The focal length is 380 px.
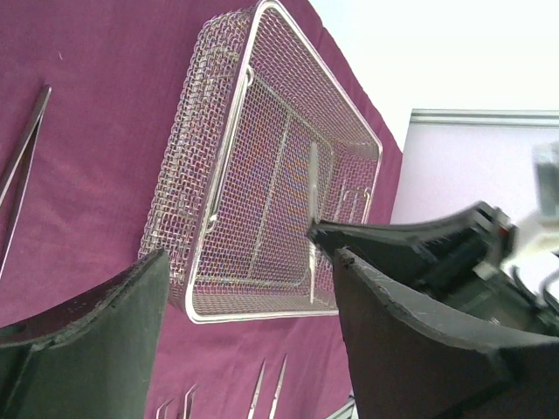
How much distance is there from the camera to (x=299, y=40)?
32.1cm

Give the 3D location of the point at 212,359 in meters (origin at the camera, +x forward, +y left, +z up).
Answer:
(0.400, 0.073, -0.162)

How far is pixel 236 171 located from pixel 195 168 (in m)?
0.113

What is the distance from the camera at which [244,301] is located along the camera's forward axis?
385mm

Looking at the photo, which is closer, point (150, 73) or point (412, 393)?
point (412, 393)

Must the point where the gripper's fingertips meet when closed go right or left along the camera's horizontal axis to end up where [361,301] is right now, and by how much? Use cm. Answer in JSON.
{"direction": "right", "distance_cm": 3.5}

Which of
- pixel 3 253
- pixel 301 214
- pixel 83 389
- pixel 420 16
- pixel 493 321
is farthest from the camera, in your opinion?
pixel 420 16

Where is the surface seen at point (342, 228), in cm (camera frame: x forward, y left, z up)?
(28.8, -4.7, -1.4)

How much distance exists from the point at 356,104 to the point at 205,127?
0.414 meters

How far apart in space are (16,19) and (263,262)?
33.4 centimetres

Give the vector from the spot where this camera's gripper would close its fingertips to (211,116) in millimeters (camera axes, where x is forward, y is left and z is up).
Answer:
(121, 38, 86)

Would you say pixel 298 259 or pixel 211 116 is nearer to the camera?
pixel 211 116

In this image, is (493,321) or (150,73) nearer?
(493,321)

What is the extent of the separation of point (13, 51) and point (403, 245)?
260mm

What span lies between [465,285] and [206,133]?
196 mm

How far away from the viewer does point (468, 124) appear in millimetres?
936

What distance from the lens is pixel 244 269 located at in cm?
42.5

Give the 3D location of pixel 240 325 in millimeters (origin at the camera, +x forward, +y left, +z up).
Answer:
(436, 46, -135)

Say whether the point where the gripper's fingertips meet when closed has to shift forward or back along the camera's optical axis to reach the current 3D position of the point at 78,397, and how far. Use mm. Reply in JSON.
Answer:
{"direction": "back", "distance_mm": 79}

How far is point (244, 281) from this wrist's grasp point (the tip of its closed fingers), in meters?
0.286

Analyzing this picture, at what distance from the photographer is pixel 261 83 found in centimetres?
39.3

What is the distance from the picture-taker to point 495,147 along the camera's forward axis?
35.45 inches

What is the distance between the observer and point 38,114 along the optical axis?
0.210 m

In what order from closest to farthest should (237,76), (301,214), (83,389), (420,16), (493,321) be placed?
(83,389) < (493,321) < (237,76) < (301,214) < (420,16)

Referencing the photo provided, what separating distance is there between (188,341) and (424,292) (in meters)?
0.229

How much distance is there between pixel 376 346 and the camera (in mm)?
98

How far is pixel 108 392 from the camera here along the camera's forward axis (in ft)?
0.276
